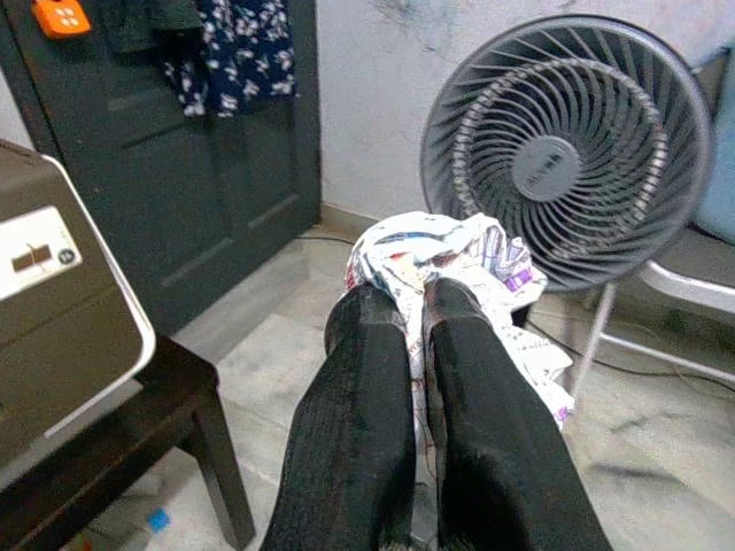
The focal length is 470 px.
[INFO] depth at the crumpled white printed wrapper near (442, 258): 10.1 cm
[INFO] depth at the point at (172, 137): 100.1 cm
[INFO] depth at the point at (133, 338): 43.8 cm
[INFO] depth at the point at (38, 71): 73.8 cm
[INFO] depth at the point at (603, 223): 44.0 cm
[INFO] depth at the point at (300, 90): 132.6 cm
